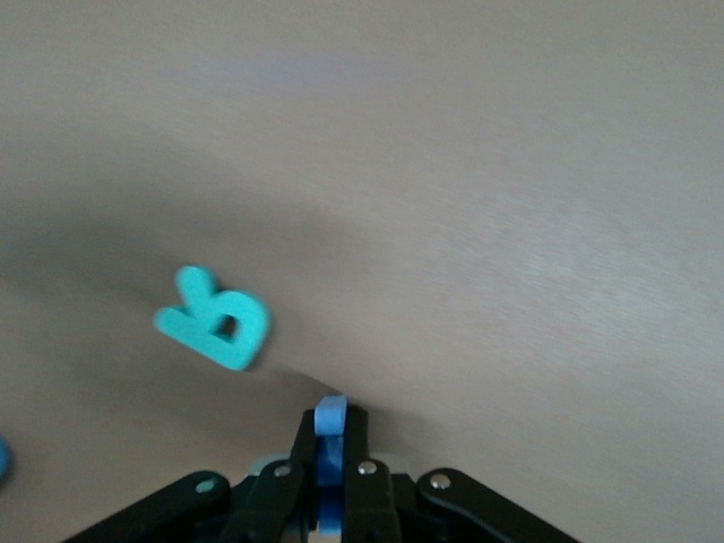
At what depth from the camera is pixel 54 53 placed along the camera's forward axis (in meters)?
0.155

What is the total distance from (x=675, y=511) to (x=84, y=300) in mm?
232

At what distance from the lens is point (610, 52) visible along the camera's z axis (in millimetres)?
153

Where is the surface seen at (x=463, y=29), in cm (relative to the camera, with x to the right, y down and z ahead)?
(3.5, -8.6, 15.3)

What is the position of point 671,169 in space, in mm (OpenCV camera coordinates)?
(109, -37, 155)

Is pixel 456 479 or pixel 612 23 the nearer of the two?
pixel 456 479

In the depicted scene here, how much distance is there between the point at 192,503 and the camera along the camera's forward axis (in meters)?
0.102

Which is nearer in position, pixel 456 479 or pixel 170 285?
pixel 456 479

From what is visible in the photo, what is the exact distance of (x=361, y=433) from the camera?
5.47 inches

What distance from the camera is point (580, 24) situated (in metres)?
0.152

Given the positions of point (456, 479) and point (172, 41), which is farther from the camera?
point (172, 41)

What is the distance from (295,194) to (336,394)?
0.242 feet

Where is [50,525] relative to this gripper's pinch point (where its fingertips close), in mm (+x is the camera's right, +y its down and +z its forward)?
(-108, 35, 0)

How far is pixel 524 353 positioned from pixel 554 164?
0.225 feet

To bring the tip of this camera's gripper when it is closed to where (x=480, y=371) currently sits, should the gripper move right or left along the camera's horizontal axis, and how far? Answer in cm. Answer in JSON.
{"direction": "right", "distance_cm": 5.3}

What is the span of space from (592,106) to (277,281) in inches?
5.04

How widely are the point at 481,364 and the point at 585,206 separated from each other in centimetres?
6.8

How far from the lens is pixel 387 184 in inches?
6.14

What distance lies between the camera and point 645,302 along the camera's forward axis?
6.19 inches

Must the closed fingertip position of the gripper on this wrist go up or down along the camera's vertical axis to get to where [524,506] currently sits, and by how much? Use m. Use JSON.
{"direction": "down", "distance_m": 0.027}

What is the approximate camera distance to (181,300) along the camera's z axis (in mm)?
159

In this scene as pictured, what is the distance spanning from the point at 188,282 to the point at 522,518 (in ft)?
0.398

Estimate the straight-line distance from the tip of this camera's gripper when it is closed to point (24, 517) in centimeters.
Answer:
12.2

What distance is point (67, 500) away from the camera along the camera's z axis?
0.163 meters

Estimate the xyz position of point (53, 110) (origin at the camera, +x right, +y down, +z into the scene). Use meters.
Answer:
(-0.112, -0.059, 0.156)
